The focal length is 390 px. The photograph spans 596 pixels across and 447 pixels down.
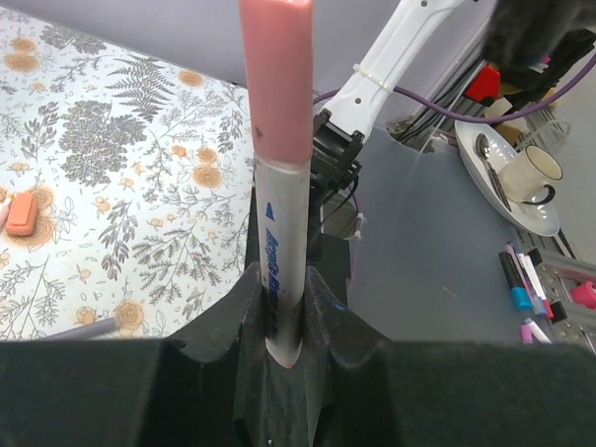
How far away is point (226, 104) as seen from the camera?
642 mm

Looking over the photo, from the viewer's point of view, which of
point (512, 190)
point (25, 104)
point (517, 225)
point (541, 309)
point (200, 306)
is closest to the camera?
point (200, 306)

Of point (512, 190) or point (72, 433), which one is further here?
point (512, 190)

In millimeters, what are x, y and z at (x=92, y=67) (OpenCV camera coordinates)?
(-310, -235, 570)

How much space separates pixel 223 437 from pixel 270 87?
0.196 ft

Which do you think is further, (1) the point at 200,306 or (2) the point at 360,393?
(1) the point at 200,306

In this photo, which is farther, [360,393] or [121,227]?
[121,227]

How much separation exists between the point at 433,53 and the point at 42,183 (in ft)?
2.093

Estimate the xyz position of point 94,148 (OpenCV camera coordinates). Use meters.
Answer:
(-0.262, -0.096, 0.487)

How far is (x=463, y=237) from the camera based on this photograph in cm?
68.3

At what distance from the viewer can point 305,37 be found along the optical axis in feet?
0.210

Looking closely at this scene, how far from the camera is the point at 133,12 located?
62.0 centimetres

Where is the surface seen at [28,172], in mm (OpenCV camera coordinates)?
(-311, -59, 433)

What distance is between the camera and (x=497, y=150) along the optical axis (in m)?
0.868

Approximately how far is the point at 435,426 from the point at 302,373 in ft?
1.381

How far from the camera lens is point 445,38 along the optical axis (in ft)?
2.172

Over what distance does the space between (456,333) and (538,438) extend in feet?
1.890

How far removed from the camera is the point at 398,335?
508 millimetres

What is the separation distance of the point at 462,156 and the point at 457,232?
22.0 cm

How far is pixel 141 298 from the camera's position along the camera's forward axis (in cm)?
40.1

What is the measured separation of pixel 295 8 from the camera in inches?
2.34

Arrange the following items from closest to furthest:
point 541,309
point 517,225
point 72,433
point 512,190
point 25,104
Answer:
point 72,433
point 25,104
point 541,309
point 517,225
point 512,190

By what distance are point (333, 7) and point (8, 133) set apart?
508 mm
